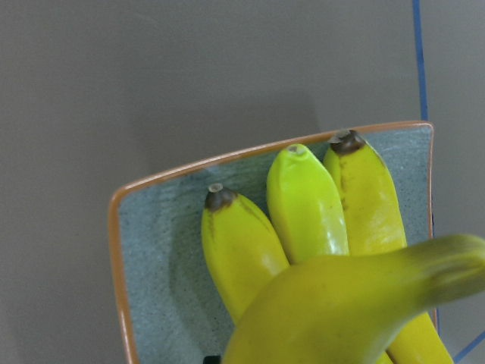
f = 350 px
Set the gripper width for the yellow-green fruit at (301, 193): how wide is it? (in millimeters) 34 mm.
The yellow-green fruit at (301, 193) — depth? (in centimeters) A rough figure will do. 16 cm.
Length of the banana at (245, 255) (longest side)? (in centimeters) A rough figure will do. 5 cm.
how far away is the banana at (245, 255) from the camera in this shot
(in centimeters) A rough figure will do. 15 cm.
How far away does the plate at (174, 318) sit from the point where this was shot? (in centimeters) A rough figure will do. 16 cm.
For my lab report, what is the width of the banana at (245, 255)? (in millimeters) 34 mm.
